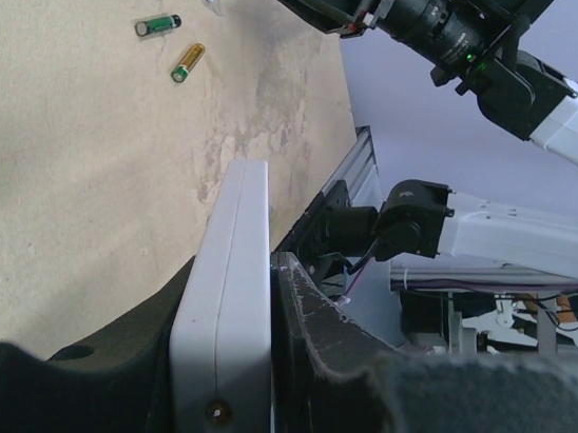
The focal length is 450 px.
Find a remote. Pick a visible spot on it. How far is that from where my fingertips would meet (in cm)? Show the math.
Where the fingertips would meet: at (245, 258), depth ≈ 14.8 cm
Remote: at (225, 322), depth ≈ 8.8 cm
Ahead = object depth - fingertip depth = 8.8 - 14.8 = -6.0 cm
Right of the fingertips ≈ -0.1 cm
Down from the fingertips ≈ 0.3 cm
Straight-line distance = √(ahead² + right² + down²) = √((-6.0)² + (-0.1)² + 0.3²) = 6.0 cm
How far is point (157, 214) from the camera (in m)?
0.316
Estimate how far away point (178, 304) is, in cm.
9.7
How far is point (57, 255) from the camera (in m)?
0.243
